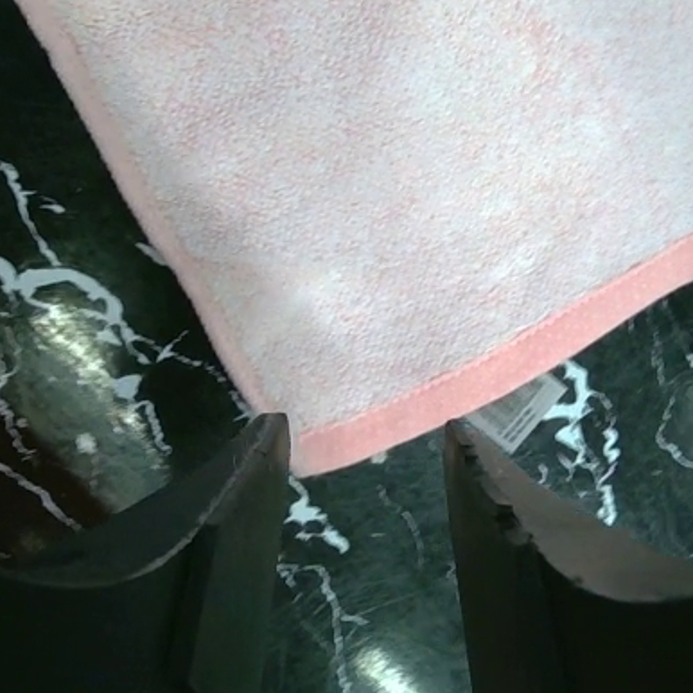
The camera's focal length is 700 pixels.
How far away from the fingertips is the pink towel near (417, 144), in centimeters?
9.1 cm

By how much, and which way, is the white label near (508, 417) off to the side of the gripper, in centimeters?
Right: 4.8 cm

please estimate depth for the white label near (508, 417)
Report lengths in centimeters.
24.1 cm

